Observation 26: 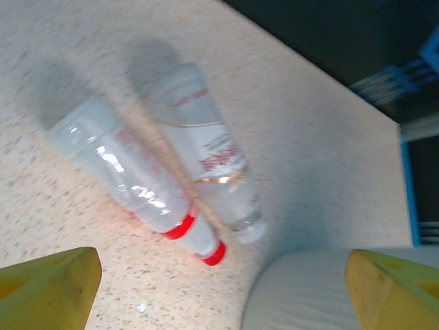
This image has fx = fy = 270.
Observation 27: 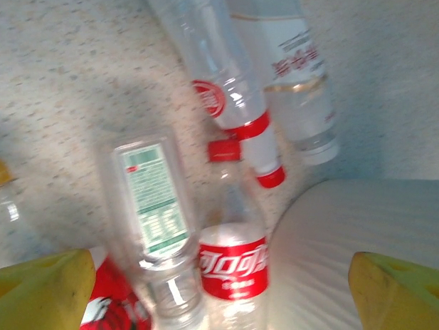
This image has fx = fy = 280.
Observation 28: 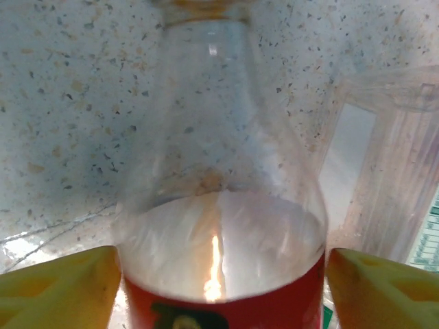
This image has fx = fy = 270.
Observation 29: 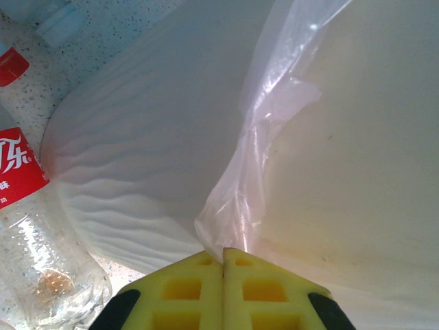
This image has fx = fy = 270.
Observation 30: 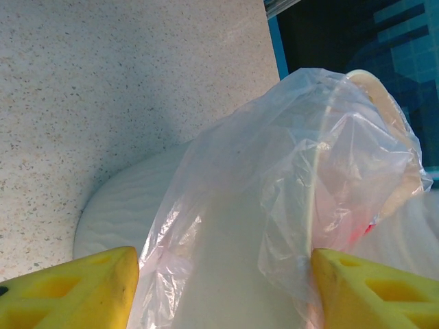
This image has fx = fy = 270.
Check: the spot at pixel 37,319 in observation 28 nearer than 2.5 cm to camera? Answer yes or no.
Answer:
No
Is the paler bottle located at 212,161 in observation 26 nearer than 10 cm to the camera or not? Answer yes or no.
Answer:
No
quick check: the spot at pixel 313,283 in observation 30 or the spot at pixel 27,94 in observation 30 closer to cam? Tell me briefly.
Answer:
the spot at pixel 313,283 in observation 30
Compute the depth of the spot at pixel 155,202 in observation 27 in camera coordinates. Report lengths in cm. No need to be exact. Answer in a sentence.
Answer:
The spot at pixel 155,202 in observation 27 sits about 19 cm away.
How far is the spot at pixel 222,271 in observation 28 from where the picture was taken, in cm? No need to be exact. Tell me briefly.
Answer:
Maybe 8 cm.
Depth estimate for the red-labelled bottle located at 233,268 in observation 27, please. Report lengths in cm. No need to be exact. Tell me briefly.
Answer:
Around 22 cm.
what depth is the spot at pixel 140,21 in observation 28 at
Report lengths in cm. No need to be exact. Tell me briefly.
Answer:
Roughly 10 cm.
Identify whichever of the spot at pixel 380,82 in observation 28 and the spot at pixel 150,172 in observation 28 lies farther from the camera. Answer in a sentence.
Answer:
That would be the spot at pixel 380,82 in observation 28.
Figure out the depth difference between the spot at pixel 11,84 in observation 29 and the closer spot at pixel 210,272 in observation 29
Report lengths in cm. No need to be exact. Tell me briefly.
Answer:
16 cm, approximately.
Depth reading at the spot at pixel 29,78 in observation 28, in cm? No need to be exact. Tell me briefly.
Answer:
Around 9 cm.
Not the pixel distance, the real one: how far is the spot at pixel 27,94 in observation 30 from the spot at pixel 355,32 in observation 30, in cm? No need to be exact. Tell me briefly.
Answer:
Around 65 cm.
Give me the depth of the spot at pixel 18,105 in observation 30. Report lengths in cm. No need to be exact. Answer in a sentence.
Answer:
The spot at pixel 18,105 in observation 30 sits about 29 cm away.
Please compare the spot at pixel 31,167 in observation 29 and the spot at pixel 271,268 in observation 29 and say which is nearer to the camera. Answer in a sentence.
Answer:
That would be the spot at pixel 271,268 in observation 29.
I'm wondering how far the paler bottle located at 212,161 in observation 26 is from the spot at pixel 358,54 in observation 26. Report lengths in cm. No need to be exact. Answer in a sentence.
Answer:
My estimate is 41 cm.
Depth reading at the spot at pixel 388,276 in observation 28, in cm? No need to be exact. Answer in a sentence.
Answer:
The spot at pixel 388,276 in observation 28 sits about 7 cm away.
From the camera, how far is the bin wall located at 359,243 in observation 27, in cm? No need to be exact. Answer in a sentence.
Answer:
It's roughly 22 cm from the lens.
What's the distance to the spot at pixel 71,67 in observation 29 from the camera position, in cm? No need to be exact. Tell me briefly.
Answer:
Looks like 27 cm.
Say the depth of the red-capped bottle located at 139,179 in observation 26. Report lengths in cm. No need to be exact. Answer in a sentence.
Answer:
The camera is 23 cm from the red-capped bottle located at 139,179 in observation 26.
